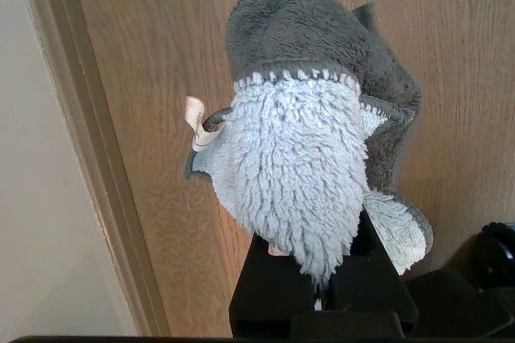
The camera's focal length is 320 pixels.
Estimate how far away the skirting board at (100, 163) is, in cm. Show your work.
Real span ≈ 5.8 cm
Edges: (81, 170), (122, 157)
Apparent span = √((122 − 81)² + (170 − 157)²) = 43 px
Depth = focal length × real span ÷ apparent span = 320 × 5.8 ÷ 43 = 43.2 cm
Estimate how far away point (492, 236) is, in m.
0.477
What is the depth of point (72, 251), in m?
0.400
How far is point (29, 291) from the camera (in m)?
0.341
